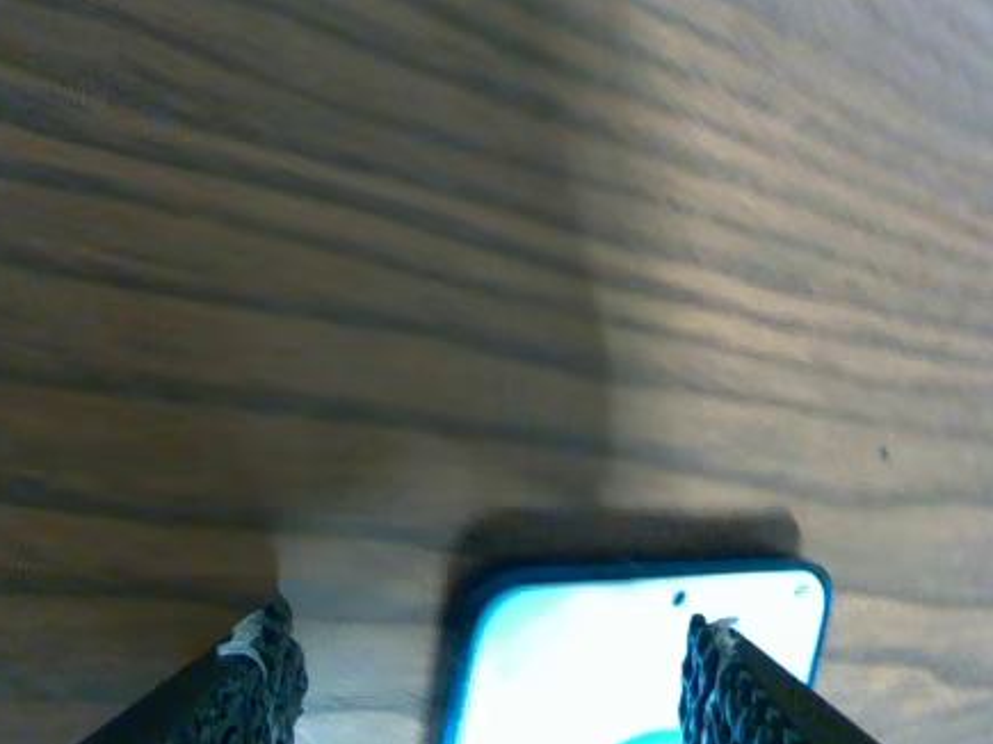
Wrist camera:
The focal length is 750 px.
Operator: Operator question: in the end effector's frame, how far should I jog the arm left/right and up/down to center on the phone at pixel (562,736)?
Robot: Right by 1.2 cm; down by 2.3 cm.
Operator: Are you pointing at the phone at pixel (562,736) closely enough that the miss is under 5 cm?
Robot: Yes.
